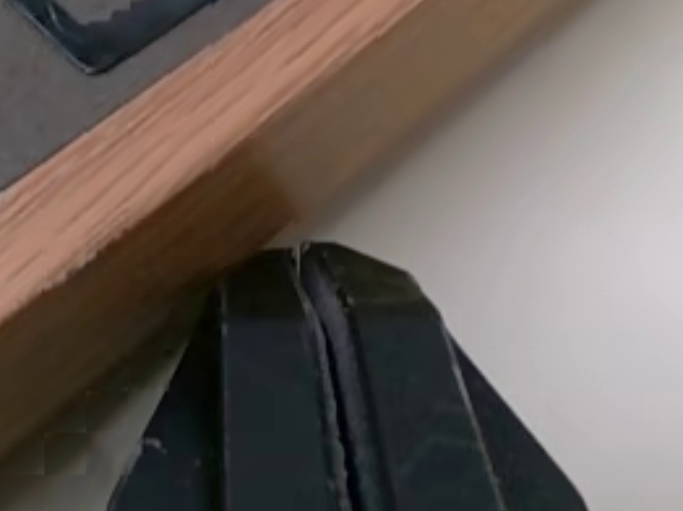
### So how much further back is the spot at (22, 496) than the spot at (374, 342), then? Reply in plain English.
Depth difference is 22 millimeters.

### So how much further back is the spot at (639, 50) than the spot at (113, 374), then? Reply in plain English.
Depth difference is 33 millimeters.

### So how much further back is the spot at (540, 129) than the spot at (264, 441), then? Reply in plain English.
Depth difference is 60 millimeters.

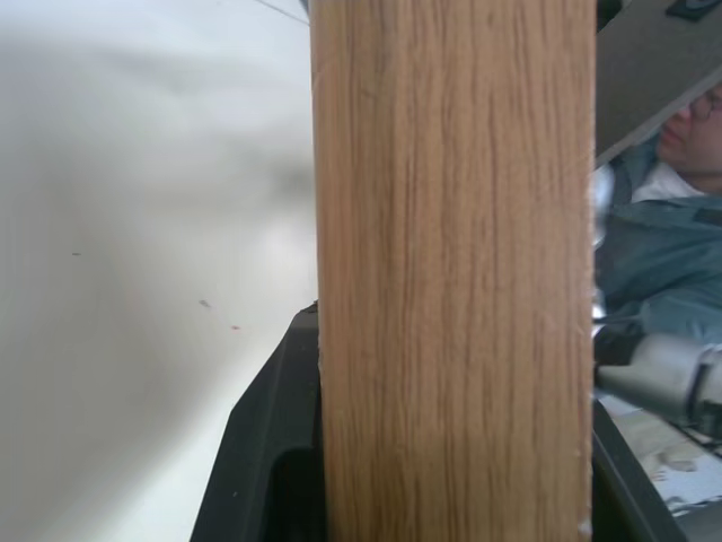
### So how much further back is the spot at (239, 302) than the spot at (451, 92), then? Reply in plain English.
Depth difference is 208 millimeters.

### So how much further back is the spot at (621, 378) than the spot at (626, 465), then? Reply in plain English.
Depth difference is 272 millimeters.

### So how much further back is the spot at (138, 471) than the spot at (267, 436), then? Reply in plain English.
Depth difference is 111 millimeters.

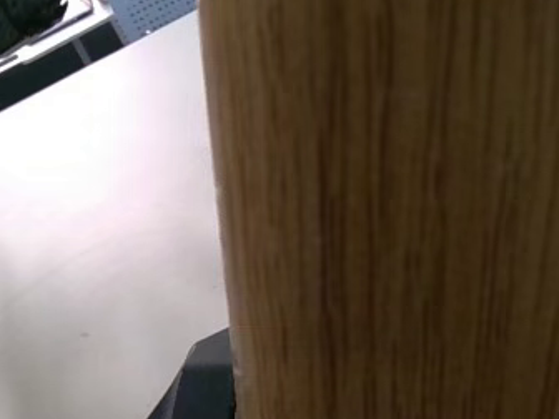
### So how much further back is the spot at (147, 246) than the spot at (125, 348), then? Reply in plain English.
Depth difference is 64 millimeters.

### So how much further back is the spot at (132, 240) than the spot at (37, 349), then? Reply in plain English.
Depth difference is 52 millimeters.

